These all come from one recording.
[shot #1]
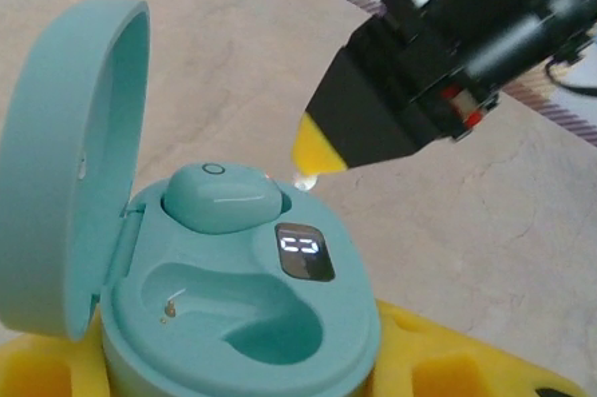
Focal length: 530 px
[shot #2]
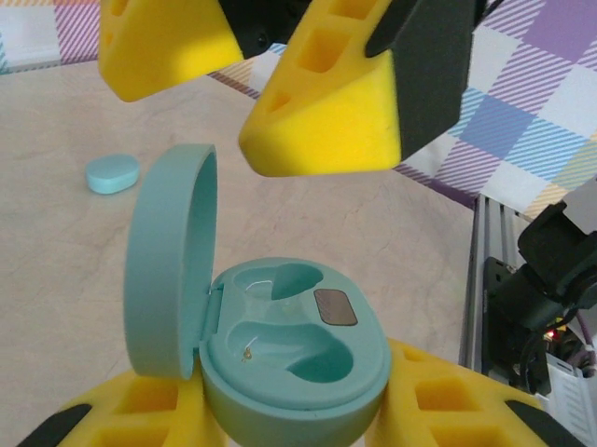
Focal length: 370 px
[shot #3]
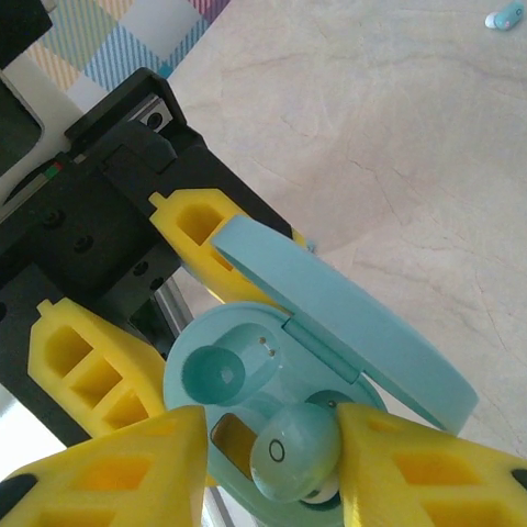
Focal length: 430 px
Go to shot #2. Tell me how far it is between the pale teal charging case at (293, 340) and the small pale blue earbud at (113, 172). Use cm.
I get 38.6 cm.
